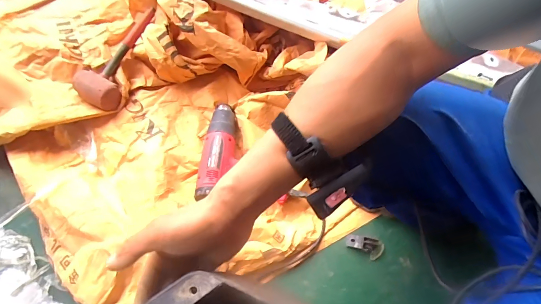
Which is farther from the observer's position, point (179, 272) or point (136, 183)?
point (136, 183)

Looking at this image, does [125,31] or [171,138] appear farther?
[125,31]

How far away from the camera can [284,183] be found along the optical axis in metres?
0.321

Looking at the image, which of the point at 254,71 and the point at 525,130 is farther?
the point at 254,71

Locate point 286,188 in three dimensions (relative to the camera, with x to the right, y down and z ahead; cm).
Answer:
(1.7, 3.8, 32.7)

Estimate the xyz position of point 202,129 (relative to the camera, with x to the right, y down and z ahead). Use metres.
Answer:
(-0.164, -0.055, 0.756)

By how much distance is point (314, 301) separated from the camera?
1.891 feet

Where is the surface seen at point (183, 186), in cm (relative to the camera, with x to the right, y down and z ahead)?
(-18.6, 7.4, 66.6)

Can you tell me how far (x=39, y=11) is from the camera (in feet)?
3.129

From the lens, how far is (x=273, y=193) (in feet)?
1.059

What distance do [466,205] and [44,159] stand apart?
818 mm

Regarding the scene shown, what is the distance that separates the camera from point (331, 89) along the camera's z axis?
0.953 ft

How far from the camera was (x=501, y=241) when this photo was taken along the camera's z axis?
1.444 ft

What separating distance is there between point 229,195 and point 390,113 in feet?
0.572

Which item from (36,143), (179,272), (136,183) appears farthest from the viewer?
(36,143)

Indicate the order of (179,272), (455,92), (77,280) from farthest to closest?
(77,280) > (455,92) > (179,272)

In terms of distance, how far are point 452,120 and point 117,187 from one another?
0.616 metres

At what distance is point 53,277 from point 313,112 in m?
0.594

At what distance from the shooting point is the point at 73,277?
1.773 feet

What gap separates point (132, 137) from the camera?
70.0 cm

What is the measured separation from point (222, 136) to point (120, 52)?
36.0cm

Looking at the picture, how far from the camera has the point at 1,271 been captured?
58.7 cm

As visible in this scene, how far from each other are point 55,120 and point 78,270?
34.0 centimetres
